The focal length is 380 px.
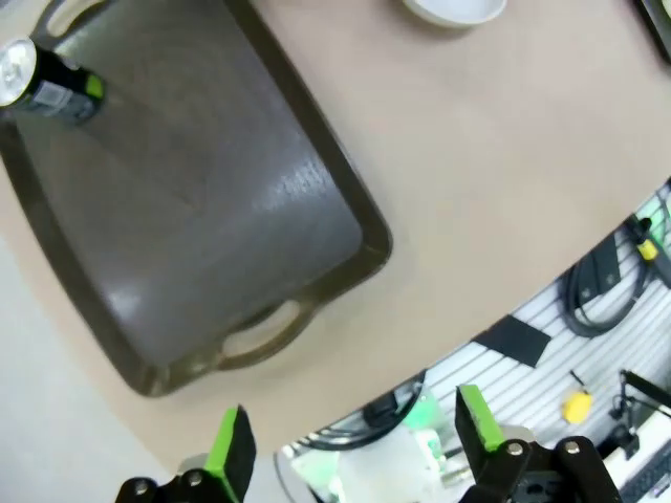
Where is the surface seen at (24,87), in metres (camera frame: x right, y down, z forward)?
(-0.209, -0.119, 0.183)

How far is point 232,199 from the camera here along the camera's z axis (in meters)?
0.318

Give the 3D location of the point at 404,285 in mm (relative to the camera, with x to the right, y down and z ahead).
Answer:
(76, 26, 371)

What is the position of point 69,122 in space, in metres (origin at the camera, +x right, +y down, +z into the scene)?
(-0.238, -0.127, 0.279)

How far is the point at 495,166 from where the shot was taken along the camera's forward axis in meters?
0.368

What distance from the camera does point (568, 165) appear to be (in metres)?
0.387

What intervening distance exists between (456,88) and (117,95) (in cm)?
32.4

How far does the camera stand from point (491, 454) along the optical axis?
0.288ft

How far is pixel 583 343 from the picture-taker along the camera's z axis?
593mm

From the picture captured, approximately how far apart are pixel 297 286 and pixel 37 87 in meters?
0.277

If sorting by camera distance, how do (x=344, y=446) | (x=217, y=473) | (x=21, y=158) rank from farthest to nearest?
(x=344, y=446) → (x=21, y=158) → (x=217, y=473)

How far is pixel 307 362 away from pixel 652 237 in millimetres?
616

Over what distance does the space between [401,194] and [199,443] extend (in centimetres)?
33.4

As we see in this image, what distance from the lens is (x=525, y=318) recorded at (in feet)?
1.828

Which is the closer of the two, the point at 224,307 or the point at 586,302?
the point at 224,307

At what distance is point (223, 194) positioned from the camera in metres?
0.316

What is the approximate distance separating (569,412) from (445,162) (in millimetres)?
589

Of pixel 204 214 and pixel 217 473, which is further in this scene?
pixel 204 214

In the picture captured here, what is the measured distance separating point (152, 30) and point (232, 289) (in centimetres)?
25.2

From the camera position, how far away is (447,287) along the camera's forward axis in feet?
1.253

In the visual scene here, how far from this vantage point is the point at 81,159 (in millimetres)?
288

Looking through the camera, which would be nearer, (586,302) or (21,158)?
(21,158)

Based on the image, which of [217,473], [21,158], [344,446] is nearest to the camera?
[217,473]
